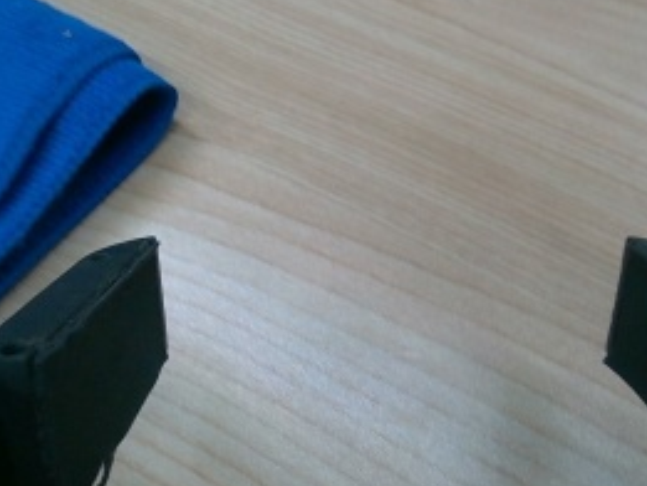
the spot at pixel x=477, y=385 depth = 5 inches.
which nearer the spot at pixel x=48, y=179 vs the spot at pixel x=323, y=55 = The spot at pixel x=48, y=179.
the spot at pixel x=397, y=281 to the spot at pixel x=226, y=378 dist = 2 inches.
